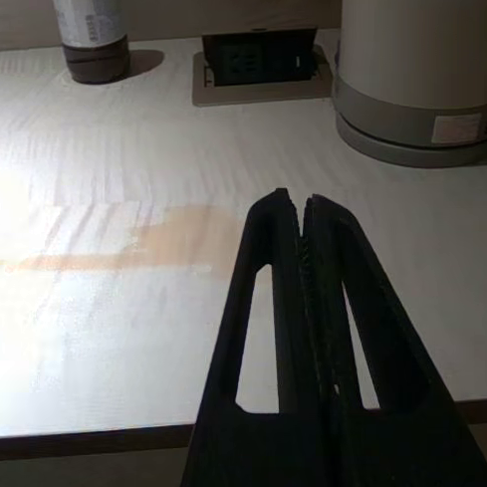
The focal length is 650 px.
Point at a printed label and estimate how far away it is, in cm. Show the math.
Pixel: (90, 23)
Opposite edges: (58, 22), (120, 10)
Size in pixels = √((120 - 58)² + (22 - 10)²) = 63 px
True size ≈ 5.8 cm
Depth = focal length · true size / size in pixels = 650 · 5.8 / 63 = 59.8 cm
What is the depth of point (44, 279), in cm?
40.3
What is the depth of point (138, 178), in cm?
49.2
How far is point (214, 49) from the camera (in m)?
0.628
